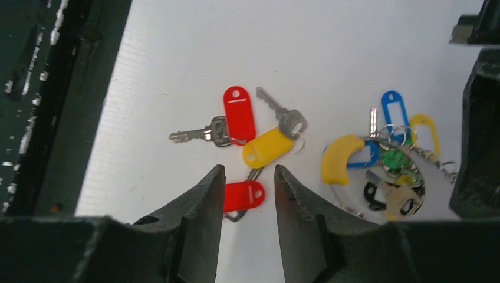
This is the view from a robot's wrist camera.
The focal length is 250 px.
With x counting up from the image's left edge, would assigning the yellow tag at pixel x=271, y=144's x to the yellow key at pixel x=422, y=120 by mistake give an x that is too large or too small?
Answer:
too small
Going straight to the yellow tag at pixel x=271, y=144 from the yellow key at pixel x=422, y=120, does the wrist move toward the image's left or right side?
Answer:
left
